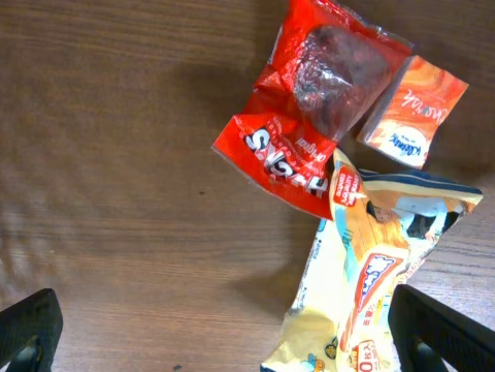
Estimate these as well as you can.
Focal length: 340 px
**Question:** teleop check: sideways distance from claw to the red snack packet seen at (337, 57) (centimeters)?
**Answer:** For the red snack packet seen at (337, 57): 7.9 cm to the right.

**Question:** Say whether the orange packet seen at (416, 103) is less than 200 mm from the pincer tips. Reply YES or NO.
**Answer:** NO

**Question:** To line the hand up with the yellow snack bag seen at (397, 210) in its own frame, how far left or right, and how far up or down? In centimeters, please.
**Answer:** The in-plane displacement from the gripper axis to the yellow snack bag seen at (397, 210) amounts to 12.2 cm to the right and 4.8 cm down.

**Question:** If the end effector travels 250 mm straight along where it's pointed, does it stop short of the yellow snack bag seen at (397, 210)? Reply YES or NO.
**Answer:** NO

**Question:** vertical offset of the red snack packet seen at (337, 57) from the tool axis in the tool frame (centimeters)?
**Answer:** For the arm to point straight at the red snack packet seen at (337, 57), its up/down shift in gripper coordinates is 5.0 cm up.

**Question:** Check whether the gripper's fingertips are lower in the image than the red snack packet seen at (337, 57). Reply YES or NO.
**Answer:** YES.

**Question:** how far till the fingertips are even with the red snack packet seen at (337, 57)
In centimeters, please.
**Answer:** That'd be 18.7 cm.

